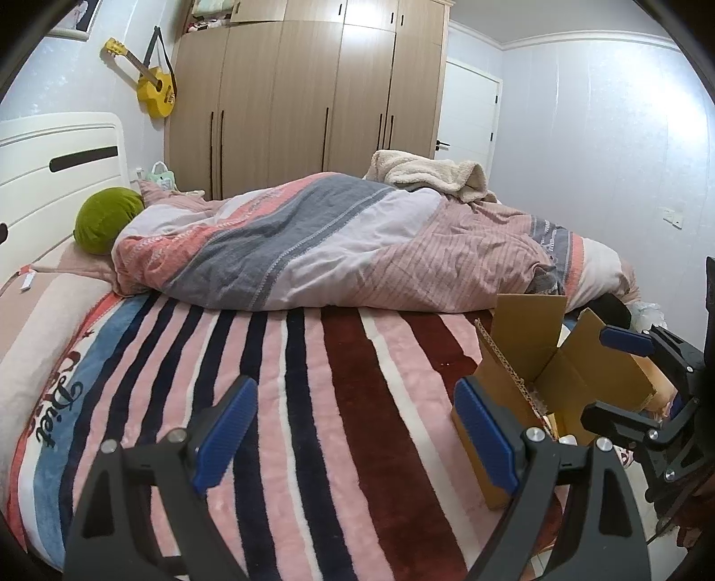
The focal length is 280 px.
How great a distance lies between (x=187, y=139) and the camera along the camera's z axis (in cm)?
144.8

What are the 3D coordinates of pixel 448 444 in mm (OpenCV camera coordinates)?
(111, 170, 285)

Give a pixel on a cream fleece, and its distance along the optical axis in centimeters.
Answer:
(429, 172), 81.4 centimeters

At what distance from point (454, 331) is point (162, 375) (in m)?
0.492

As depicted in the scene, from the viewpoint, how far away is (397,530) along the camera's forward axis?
0.655ft

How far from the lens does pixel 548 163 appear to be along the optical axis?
5.806 ft

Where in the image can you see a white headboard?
[54,161]

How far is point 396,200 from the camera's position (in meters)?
0.661

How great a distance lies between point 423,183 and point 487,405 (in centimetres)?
86.0

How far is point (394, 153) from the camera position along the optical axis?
2.880 feet

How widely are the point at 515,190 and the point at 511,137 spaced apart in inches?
23.46

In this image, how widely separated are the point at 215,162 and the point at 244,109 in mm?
443

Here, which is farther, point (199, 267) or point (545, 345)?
point (199, 267)

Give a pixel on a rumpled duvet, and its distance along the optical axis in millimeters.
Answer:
[322, 250], 492 millimeters

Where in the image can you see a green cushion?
(105, 219)

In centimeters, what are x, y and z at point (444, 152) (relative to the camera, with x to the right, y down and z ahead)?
(91.0, -154.7, 240.5)

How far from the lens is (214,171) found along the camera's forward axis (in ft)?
5.403

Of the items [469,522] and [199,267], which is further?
[199,267]

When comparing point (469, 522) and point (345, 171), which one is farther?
point (345, 171)

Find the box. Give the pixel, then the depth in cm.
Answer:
[527, 353], 28.7 cm

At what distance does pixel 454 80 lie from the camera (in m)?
1.956

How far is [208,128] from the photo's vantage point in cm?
145.7
